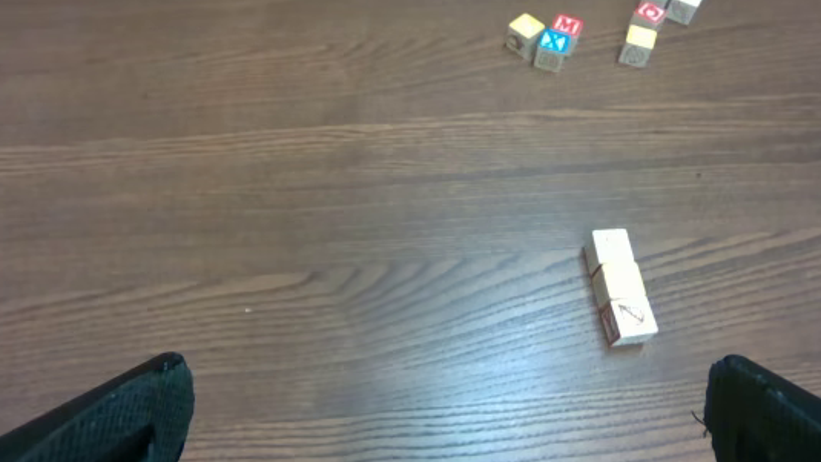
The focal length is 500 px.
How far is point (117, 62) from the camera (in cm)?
54.7
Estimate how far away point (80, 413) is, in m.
0.069
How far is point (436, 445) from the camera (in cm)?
36.5
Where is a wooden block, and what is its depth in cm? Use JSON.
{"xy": [525, 28], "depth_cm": 54.5}
